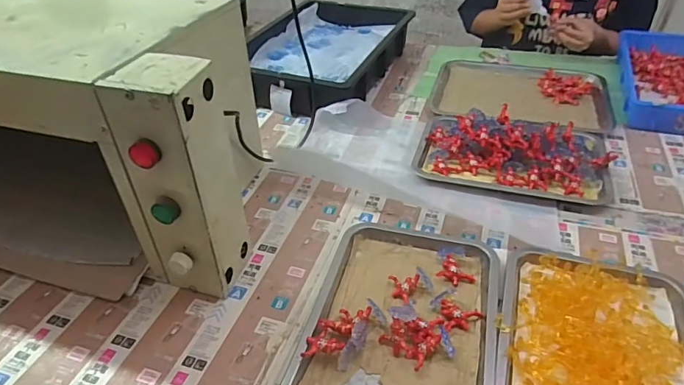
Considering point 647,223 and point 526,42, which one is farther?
point 526,42

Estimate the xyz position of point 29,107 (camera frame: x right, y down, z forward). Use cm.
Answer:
(-32.5, -8.7, 47.9)

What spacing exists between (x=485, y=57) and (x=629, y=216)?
606mm

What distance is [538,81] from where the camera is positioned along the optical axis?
1025mm

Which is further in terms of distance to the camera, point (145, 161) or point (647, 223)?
point (647, 223)

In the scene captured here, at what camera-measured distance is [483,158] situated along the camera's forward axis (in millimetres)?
789

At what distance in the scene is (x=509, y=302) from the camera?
1.777 ft

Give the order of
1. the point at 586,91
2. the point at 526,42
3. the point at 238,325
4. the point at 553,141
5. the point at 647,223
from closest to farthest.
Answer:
the point at 238,325 → the point at 647,223 → the point at 553,141 → the point at 586,91 → the point at 526,42

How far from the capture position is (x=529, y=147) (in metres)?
0.758

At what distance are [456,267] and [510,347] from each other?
12.9 cm

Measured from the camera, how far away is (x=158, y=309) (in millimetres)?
573

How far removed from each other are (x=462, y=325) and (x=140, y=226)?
400 mm

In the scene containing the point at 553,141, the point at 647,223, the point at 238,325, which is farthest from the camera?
the point at 553,141

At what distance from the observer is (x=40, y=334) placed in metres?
0.546

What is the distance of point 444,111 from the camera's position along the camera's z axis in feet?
3.178

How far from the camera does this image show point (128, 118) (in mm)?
441

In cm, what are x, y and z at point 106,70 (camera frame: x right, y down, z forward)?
(-23.2, -12.0, 45.3)

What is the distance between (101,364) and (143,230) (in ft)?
0.512

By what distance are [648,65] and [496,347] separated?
87.9cm

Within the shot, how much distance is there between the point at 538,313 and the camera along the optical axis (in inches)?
20.71

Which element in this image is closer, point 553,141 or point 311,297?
point 311,297

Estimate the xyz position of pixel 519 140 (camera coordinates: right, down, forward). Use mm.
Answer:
(300, -86, 763)

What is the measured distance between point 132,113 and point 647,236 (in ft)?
2.266
